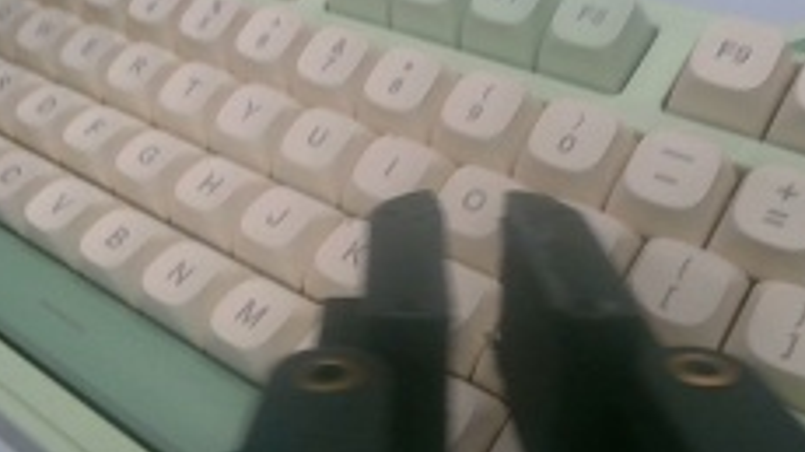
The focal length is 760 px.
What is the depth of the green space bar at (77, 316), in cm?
13.6
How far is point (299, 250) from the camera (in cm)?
14.1
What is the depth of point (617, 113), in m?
0.15
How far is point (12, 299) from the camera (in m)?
0.15
